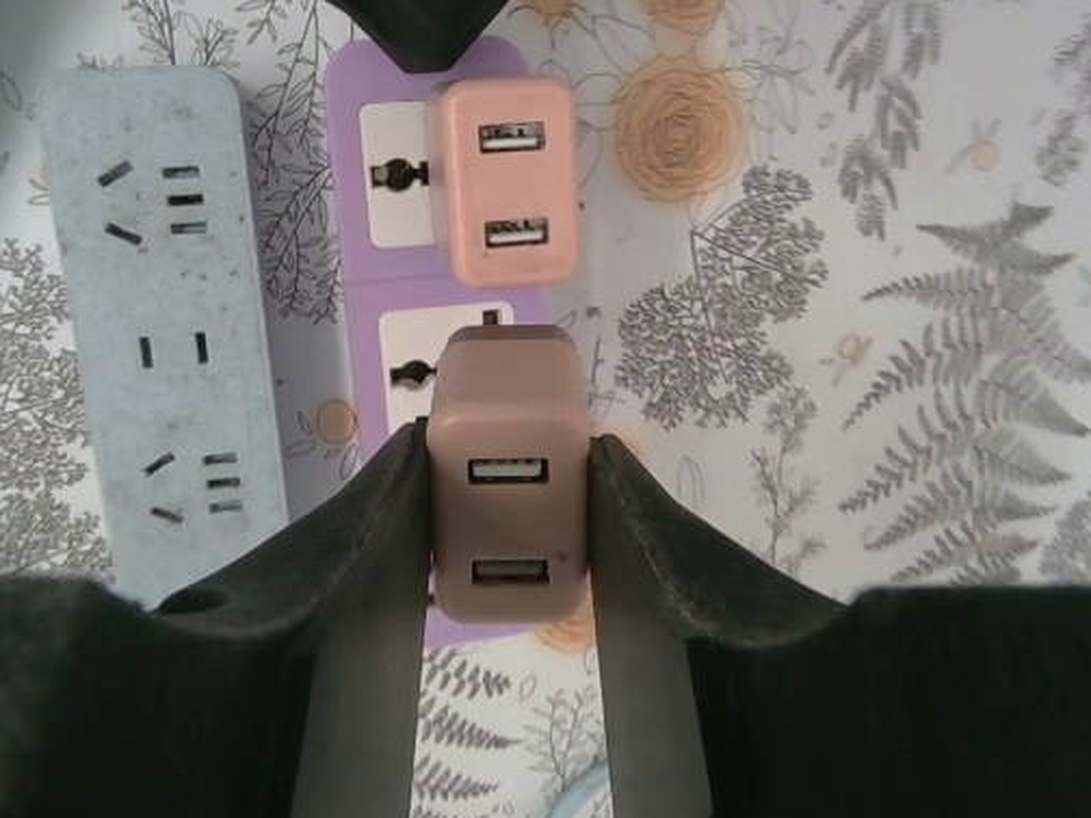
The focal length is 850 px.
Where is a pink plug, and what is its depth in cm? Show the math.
Pixel: (505, 178)
Endpoints: (500, 79), (509, 287)
Size in pixels = √((509 - 500)² + (287 - 79)²) = 208 px
Physical size ≈ 3.9 cm
Depth = focal length · physical size / size in pixels = 850 · 3.9 / 208 = 15.9 cm
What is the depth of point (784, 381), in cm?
27.2
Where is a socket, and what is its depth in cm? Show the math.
Pixel: (143, 141)
Endpoints: (77, 341), (262, 318)
Size in pixels = √((262 - 77)² + (341 - 318)²) = 186 px
Physical size ≈ 4.2 cm
Depth = focal length · physical size / size in pixels = 850 · 4.2 / 186 = 19.2 cm
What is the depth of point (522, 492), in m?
0.135
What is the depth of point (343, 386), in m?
0.242
